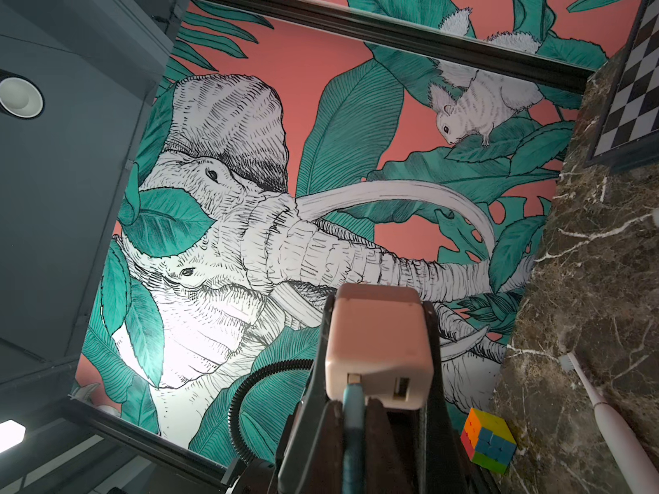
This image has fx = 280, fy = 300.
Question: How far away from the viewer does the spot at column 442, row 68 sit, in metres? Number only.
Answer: 0.610

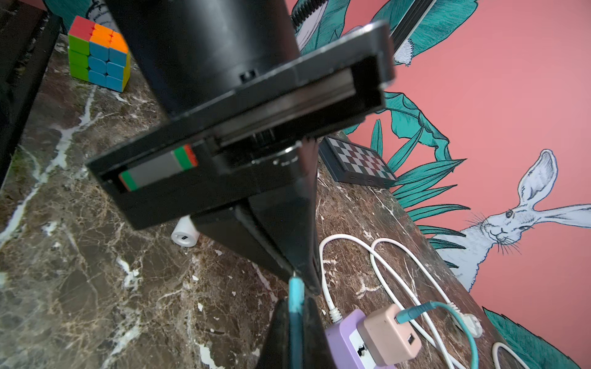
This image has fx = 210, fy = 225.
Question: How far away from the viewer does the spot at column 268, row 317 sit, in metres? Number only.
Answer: 0.217

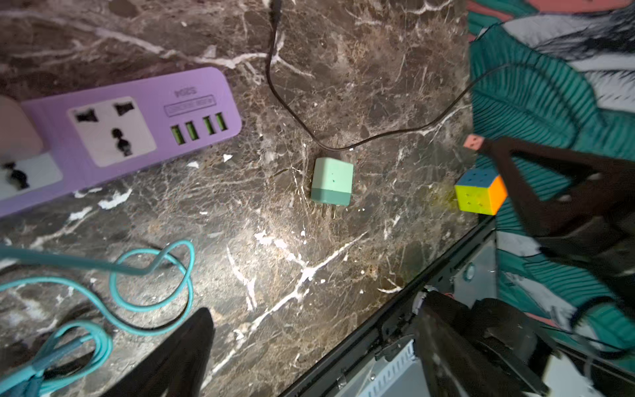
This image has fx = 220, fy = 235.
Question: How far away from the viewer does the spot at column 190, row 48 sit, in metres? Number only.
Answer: 0.183

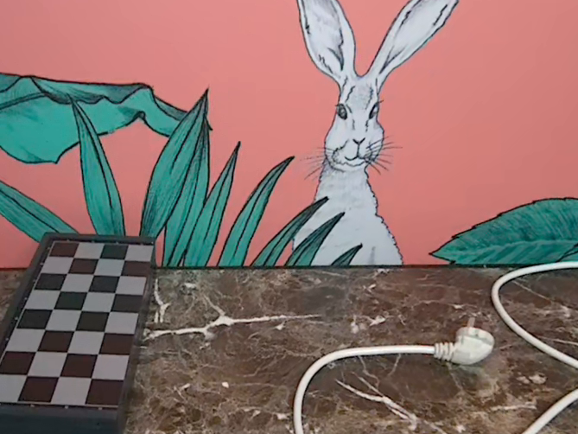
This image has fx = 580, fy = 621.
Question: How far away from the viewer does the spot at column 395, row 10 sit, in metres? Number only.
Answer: 0.605

